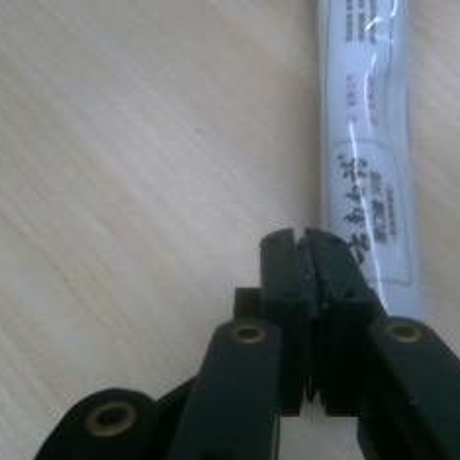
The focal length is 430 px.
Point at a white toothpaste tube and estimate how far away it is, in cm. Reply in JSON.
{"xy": [368, 212], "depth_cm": 13.2}
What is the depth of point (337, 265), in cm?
8.7
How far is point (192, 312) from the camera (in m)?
0.137
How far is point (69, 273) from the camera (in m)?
0.138
